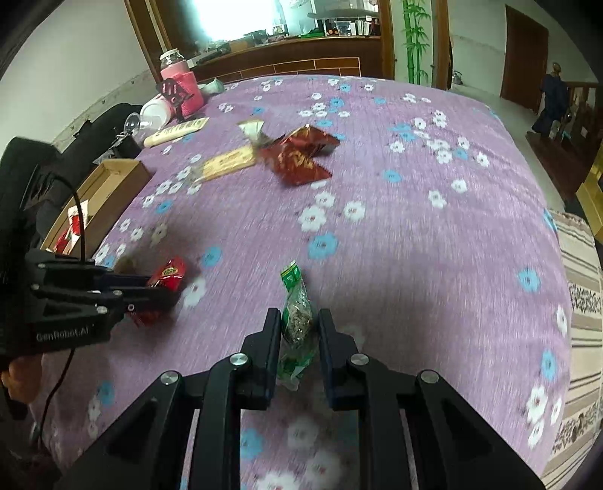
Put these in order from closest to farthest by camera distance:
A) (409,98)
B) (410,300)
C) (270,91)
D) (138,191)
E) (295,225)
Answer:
(410,300)
(295,225)
(138,191)
(409,98)
(270,91)

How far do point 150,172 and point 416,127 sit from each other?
393mm

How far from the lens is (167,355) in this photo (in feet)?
0.46

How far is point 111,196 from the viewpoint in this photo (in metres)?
0.23

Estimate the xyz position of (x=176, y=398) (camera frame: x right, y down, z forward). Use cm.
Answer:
(-3.9, 4.6, 5.6)

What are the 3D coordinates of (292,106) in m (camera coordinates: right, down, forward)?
(-0.010, -0.248, 0.332)

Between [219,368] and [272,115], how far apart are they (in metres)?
0.36

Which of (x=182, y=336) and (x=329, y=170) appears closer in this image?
(x=182, y=336)

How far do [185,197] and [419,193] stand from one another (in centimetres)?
24.5

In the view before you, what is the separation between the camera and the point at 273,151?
0.19m

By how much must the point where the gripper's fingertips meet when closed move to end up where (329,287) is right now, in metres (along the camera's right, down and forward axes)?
(0.020, -0.015, 0.022)

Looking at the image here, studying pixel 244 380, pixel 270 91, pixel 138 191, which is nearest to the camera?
pixel 244 380

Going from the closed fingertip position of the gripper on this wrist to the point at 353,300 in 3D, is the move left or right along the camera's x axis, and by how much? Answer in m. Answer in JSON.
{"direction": "right", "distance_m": 0.034}

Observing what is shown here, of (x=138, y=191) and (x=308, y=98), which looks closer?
(x=138, y=191)

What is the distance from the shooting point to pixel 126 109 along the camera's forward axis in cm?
94.8

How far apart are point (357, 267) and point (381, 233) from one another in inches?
1.40

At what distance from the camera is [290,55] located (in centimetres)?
76.8

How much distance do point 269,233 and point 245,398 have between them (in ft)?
0.45

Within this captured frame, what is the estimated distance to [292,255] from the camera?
0.559 ft

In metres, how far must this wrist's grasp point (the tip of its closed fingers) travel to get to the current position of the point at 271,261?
0.06

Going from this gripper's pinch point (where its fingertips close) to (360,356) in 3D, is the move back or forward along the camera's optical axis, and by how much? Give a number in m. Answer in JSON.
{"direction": "back", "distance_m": 0.051}

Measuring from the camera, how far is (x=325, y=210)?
19.0 cm

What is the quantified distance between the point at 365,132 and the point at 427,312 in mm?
227

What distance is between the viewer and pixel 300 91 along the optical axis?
35.8 centimetres

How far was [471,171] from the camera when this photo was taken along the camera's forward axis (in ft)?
0.61

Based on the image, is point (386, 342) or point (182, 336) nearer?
point (386, 342)

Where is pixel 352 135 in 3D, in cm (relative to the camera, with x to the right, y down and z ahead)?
(6.6, -14.5, 25.3)
